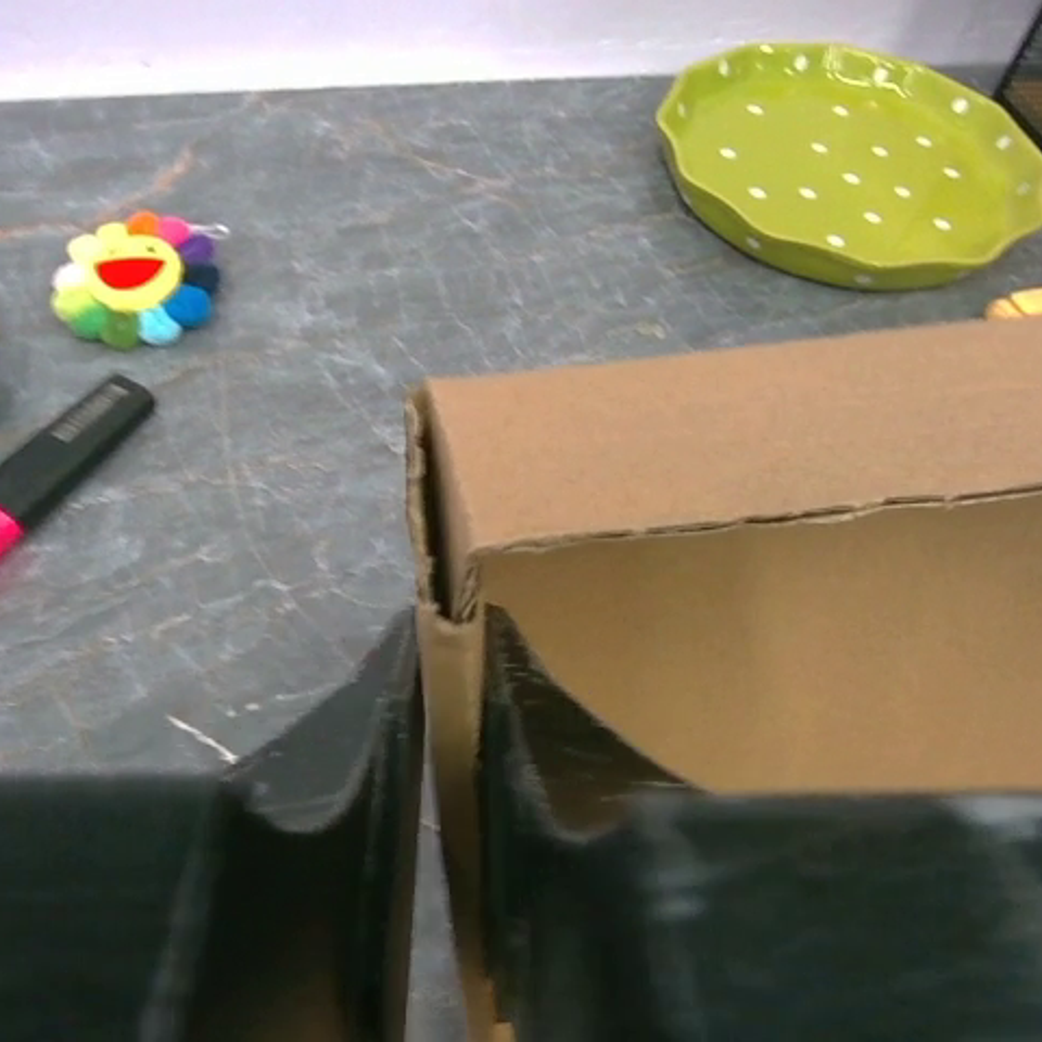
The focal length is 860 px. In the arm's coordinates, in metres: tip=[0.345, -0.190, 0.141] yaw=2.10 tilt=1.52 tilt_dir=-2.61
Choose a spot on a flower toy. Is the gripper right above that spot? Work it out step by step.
Flower toy: pixel (137, 281)
Going straight down, the gripper lands at: (452, 630)
Error right in the picture ~ -0.130 m
Error up in the picture ~ 0.225 m
Picture right, in the arm's axes = (cos(yaw), sin(yaw)) = (cos(2.10), sin(2.10)) = (-0.505, 0.863)
Picture up, in the arm's axes = (-sin(yaw), cos(yaw)) = (-0.863, -0.505)
Move = error right * picture right + error up * picture up = -0.130 * (-0.505, 0.863) + 0.225 * (-0.863, -0.505) = (-0.129, -0.226) m
New position = tip + move = (0.345, -0.190) + (-0.129, -0.226) = (0.216, -0.416) m
Length of the move = sqrt((-0.129)**2 + (-0.226)**2) = 0.260 m
Lined up (within 0.02 m)? 0.260 >= 0.02, so no
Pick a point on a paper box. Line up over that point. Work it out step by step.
Paper box: pixel (819, 565)
Going straight down, the gripper lands at: (452, 630)
Error right in the picture ~ 0.079 m
Error up in the picture ~ 0.026 m
Picture right, in the arm's axes = (cos(yaw), sin(yaw)) = (cos(2.10), sin(2.10)) = (-0.505, 0.863)
Picture up, in the arm's axes = (-sin(yaw), cos(yaw)) = (-0.863, -0.505)
Move = error right * picture right + error up * picture up = 0.079 * (-0.505, 0.863) + 0.026 * (-0.863, -0.505) = (-0.062, 0.055) m
New position = tip + move = (0.345, -0.190) + (-0.062, 0.055) = (0.283, -0.135) m
Length of the move = sqrt((-0.062)**2 + 0.055**2) = 0.083 m
Already lined up (within 0.02 m)? 0.083 >= 0.02, so no
